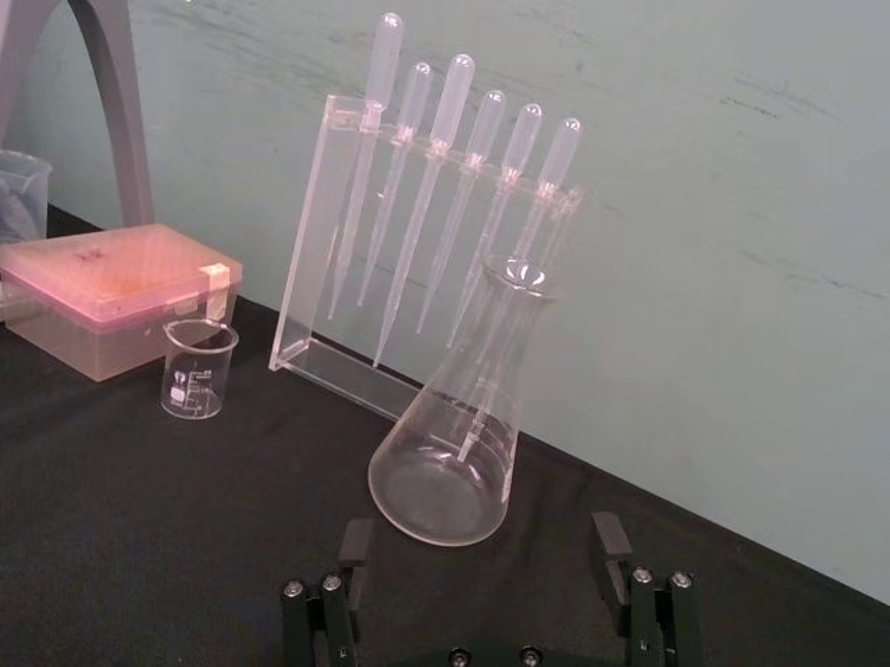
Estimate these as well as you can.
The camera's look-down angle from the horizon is 25°.
